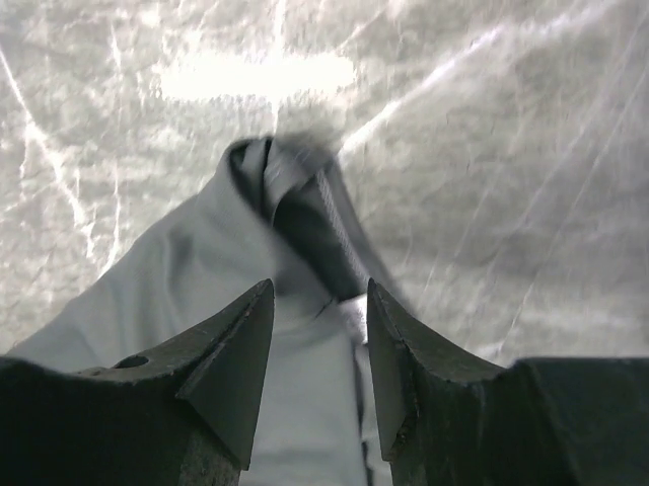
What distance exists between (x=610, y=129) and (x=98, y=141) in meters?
0.214

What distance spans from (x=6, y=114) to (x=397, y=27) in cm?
19.6

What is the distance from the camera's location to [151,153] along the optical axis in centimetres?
18.4

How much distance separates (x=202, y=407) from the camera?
0.071m

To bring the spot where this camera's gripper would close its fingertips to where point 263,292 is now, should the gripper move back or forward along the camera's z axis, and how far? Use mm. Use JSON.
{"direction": "back", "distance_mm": 18}

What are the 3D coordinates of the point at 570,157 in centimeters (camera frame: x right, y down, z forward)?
(8.4, -2.9, 13.9)

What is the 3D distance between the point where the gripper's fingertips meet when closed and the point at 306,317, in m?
0.048

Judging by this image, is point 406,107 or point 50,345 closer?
point 406,107

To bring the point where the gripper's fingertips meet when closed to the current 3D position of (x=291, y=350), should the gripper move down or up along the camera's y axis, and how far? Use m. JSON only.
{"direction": "down", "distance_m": 0.037}

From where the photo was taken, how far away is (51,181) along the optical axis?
0.207 metres

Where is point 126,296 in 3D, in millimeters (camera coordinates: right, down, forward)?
(-107, 29, 205)

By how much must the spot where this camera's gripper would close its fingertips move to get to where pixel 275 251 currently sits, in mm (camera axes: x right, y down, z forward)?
(-18, -14, 16)

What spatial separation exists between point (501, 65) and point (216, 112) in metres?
0.112

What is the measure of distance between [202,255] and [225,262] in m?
0.013

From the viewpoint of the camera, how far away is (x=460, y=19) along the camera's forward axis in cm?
13.2

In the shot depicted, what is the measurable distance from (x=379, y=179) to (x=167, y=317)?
12.4cm

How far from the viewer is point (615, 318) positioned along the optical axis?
156 mm

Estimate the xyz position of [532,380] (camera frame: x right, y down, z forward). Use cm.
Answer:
(1.6, 1.1, 3.3)

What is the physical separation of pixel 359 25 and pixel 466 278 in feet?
0.350

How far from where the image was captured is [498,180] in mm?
148

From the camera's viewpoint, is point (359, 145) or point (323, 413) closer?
point (359, 145)

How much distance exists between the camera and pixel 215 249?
0.581 feet

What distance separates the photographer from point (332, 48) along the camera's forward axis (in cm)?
14.7

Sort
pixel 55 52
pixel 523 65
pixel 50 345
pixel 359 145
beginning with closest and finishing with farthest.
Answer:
pixel 523 65 < pixel 359 145 < pixel 55 52 < pixel 50 345

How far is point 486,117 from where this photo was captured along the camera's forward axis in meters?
0.142

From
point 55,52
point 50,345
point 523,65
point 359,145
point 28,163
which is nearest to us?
point 523,65

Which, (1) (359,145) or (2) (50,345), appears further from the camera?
(2) (50,345)
